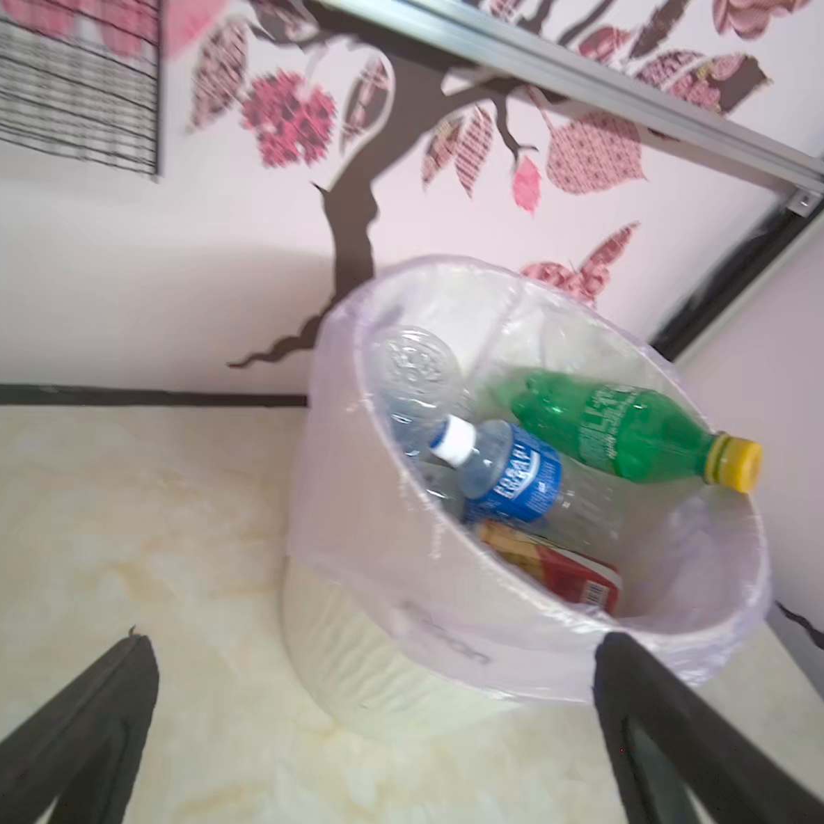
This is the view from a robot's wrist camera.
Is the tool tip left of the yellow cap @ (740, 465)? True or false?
true
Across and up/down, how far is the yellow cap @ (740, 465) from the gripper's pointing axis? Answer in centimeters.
To line the gripper up with the yellow cap @ (740, 465) in its own frame, it should move 21.0 centimeters right and 6.2 centimeters down.
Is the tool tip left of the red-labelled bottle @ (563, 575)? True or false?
true
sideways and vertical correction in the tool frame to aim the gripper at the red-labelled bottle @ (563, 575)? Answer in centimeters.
The gripper should go 12.1 centimeters right and 13.4 centimeters down.
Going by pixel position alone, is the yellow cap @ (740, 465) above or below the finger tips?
In the image, the yellow cap @ (740, 465) is above the finger tips.
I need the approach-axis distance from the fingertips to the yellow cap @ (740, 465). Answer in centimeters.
Around 15.5 centimeters to go.
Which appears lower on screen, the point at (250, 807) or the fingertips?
The point at (250, 807) is lower in the photo.
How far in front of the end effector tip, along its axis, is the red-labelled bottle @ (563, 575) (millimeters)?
149 millimeters forward.
